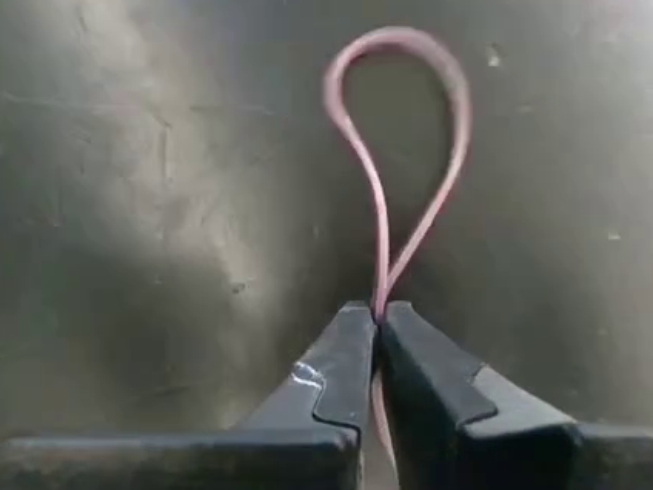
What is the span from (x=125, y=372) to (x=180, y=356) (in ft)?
0.048

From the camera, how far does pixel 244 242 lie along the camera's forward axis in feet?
0.416

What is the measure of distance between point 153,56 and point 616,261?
5.09 inches

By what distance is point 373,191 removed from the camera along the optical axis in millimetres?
123

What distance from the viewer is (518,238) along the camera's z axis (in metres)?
0.125

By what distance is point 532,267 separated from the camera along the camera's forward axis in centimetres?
12.5

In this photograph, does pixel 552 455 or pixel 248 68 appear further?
pixel 248 68

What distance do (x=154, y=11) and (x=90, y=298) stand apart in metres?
0.075

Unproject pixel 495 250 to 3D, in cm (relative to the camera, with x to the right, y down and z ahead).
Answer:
(4.3, 0.1, 12.5)

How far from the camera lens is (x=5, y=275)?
128 millimetres

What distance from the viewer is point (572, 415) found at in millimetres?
123

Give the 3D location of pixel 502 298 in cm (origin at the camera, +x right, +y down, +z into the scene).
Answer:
(4.5, 1.3, 12.5)

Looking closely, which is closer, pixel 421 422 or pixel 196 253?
pixel 421 422

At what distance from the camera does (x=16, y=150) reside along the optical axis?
12.9 centimetres

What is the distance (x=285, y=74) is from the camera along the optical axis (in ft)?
0.418

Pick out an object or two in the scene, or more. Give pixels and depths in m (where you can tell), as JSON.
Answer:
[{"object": "dark table", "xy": [77, 199], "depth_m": 0.128}, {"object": "single rubber band", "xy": [395, 139]}]

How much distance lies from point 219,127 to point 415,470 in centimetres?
9.2

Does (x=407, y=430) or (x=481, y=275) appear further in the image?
(x=481, y=275)
